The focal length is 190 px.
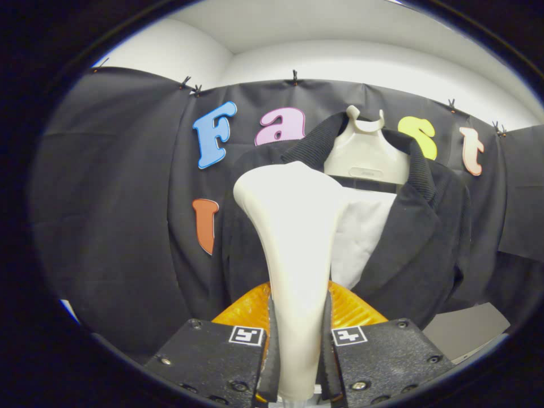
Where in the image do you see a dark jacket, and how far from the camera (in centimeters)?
(416,243), 16.9 centimeters

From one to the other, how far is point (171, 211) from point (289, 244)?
2.815 ft

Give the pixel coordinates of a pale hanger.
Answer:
(365, 153)

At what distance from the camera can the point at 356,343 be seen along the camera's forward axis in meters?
0.049

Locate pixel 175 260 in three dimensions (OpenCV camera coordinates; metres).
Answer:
(-0.513, 0.320, 0.830)

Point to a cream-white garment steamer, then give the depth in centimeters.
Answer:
(292,226), 11.8 centimeters

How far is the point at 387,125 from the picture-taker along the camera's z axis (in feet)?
1.852

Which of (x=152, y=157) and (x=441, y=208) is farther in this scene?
(x=152, y=157)

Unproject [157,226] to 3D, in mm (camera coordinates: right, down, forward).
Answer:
(-562, 114, 776)

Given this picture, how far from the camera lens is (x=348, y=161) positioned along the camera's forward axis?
0.231 meters

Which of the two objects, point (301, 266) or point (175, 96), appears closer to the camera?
point (301, 266)

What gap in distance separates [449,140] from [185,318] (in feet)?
5.687

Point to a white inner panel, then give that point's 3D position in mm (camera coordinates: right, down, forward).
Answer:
[362,232], at (108, 39, 201)

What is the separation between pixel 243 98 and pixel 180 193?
59.4 cm

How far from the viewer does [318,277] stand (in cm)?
10.6

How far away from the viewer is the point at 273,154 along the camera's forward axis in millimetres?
271

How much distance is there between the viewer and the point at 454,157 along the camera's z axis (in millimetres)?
463

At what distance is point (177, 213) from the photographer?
31.74 inches

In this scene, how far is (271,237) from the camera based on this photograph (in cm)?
11.9

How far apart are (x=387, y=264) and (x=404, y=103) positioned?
804mm

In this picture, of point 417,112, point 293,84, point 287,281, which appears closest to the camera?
point 287,281
